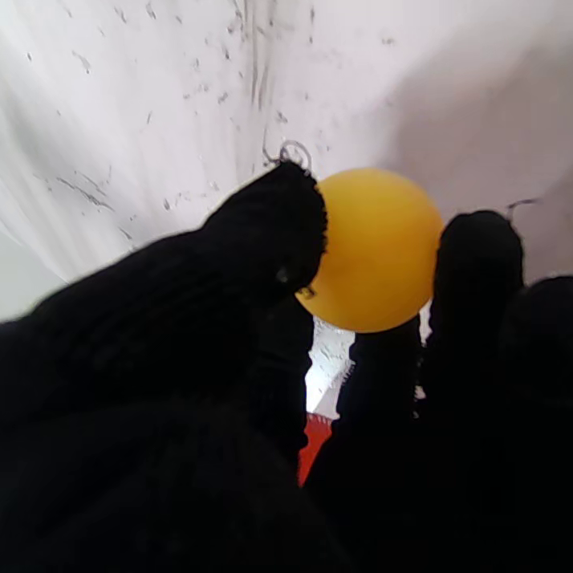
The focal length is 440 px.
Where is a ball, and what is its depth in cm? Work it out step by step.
Pixel: (370, 291)
Edge pixels: (357, 331), (387, 171)
Span in pixels = √((387 - 357)² + (331 - 171)²) = 163 px
True span ≈ 4.3 cm
Depth = focal length · true span / span in pixels = 440 · 4.3 / 163 = 11.6 cm
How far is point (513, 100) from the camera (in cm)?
11.2
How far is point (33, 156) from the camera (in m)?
0.338
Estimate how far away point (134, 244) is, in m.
0.374
